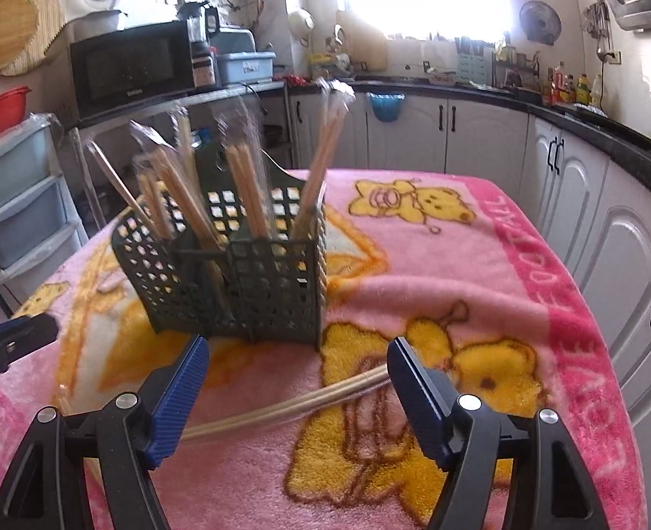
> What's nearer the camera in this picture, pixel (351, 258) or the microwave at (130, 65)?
pixel (351, 258)
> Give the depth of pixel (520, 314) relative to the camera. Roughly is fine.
~248 millimetres
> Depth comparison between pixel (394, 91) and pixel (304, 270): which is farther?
pixel (394, 91)
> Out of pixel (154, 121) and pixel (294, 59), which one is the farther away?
pixel (294, 59)
